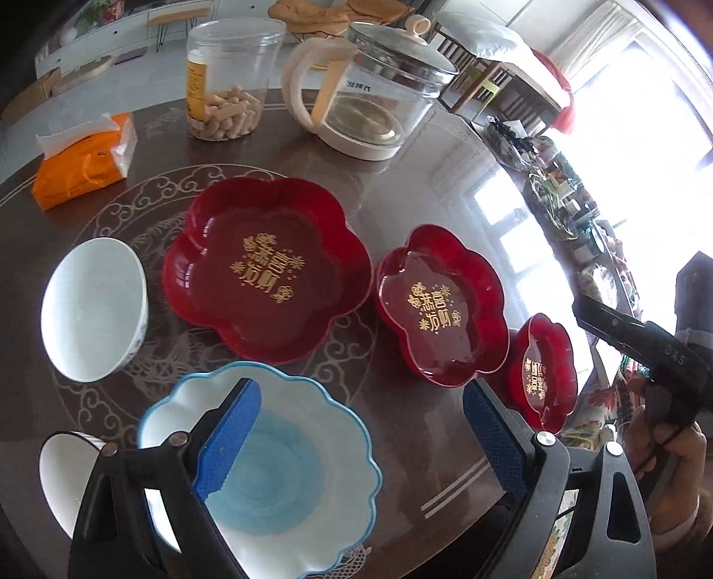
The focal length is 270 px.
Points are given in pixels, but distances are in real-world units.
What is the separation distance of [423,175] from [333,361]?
327mm

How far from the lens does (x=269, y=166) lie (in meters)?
0.293

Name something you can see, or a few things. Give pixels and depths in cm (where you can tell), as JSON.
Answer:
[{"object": "smallest red plate", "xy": [546, 369], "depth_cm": 35.9}, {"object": "white bowl", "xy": [93, 307]}, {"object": "blue-and-white scalloped bowl", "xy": [285, 473], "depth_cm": 19.1}, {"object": "dark patterned round table", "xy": [427, 186], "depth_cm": 39.2}, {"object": "largest red plate", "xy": [267, 268], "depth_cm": 24.7}, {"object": "orange tissue pack", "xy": [84, 161]}]

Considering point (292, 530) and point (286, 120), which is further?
point (286, 120)

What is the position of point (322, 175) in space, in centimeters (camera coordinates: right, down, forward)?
(-4.8, -16.6, 31.8)

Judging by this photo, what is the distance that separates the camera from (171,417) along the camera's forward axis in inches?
5.83

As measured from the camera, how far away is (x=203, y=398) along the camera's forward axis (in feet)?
0.546

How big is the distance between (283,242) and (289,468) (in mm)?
210

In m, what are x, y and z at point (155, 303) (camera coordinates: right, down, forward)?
(-0.187, -0.003, 0.199)

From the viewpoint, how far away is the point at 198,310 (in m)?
0.202

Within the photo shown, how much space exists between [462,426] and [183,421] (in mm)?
281

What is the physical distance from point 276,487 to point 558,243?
36.30 inches

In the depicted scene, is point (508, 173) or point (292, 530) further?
point (508, 173)

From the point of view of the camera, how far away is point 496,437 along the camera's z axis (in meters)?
0.077

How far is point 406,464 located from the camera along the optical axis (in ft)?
0.791

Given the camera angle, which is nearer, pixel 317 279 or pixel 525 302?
pixel 317 279

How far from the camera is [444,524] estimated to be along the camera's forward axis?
230 millimetres

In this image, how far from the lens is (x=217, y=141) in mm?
274
